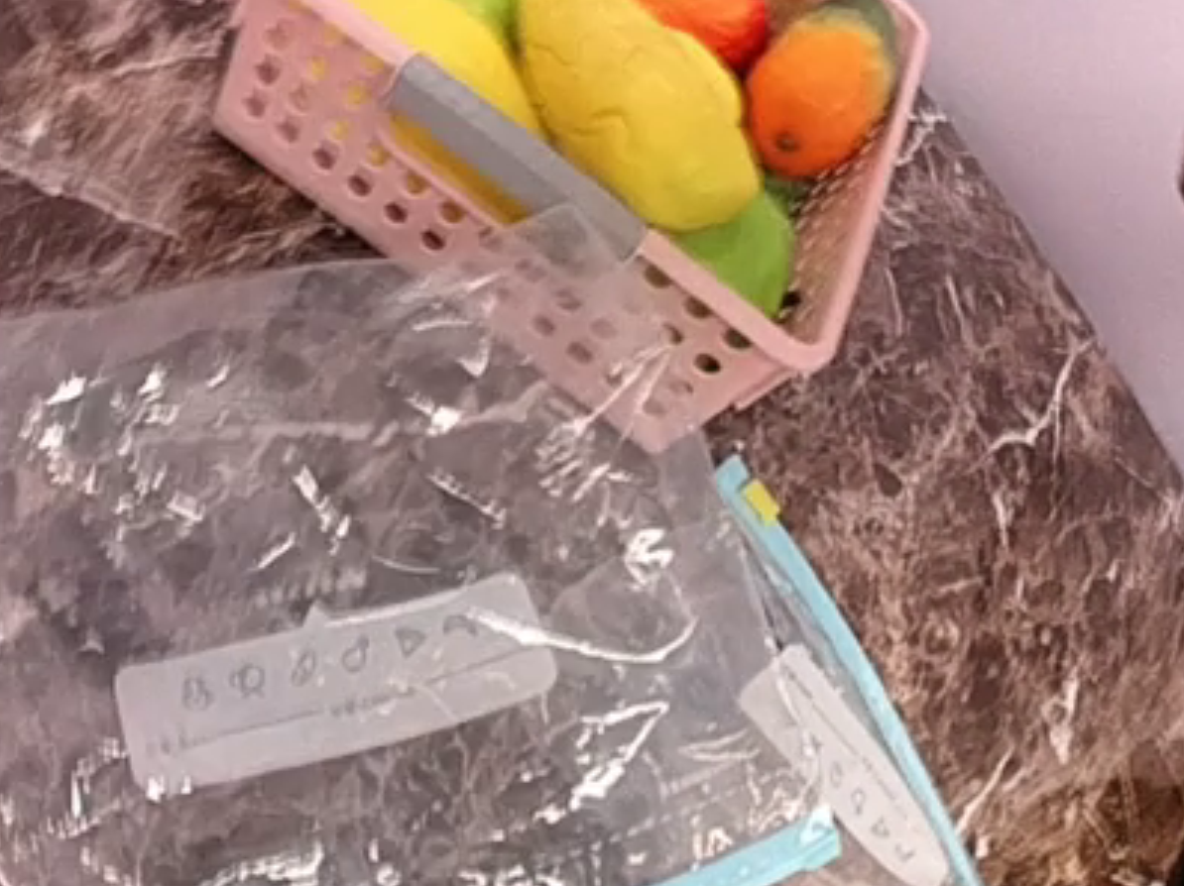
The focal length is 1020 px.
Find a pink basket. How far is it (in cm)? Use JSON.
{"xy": [319, 81], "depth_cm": 28.0}
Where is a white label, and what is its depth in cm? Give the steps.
Position in the image: (340, 685)
Edge pixels: (317, 612), (353, 754)
Size in the image = √((353 − 317)² + (754 − 612)²) = 146 px
Real size ≈ 3.9 cm
Depth = focal length × real size ÷ size in the image = 1020 × 3.9 ÷ 146 = 27.2 cm
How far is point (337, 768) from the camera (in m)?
0.252
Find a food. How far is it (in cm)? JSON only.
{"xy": [822, 81], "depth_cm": 35.1}
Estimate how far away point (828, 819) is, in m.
0.275
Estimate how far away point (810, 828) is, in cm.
26.9
